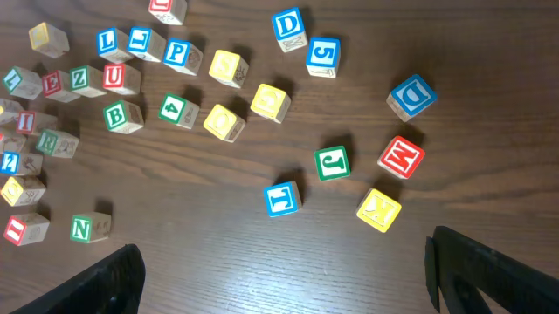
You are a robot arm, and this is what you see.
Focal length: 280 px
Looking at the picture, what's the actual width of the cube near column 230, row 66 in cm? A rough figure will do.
The span of the cube near column 230, row 66 from edge to edge is 4 centimeters.
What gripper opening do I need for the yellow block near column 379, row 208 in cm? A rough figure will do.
The breadth of the yellow block near column 379, row 208 is about 3 centimeters.
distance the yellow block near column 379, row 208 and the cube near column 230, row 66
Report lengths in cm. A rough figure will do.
From the yellow block near column 379, row 208 to the cube near column 230, row 66 it is 21 centimeters.
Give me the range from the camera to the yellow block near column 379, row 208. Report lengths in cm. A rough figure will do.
Measured from the camera, the yellow block near column 379, row 208 is 26 centimeters away.
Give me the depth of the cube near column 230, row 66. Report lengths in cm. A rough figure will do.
The camera sees the cube near column 230, row 66 at a depth of 31 centimeters.
